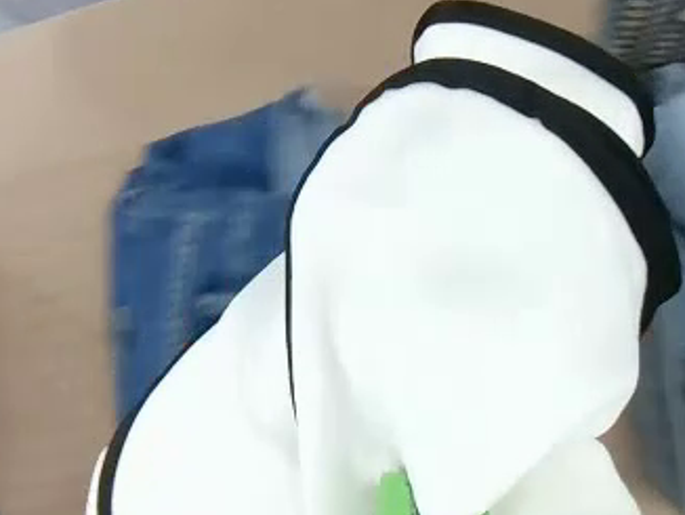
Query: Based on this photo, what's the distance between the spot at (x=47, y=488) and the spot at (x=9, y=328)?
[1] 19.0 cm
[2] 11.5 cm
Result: [2]
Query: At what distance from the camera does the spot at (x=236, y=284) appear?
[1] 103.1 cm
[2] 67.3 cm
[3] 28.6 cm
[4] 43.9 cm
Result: [4]
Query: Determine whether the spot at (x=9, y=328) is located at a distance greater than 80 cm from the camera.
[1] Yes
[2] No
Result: [2]
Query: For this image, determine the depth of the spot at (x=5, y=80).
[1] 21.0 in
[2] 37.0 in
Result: [1]
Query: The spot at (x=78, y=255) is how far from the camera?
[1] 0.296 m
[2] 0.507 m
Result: [2]
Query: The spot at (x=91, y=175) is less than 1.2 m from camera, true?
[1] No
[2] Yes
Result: [2]
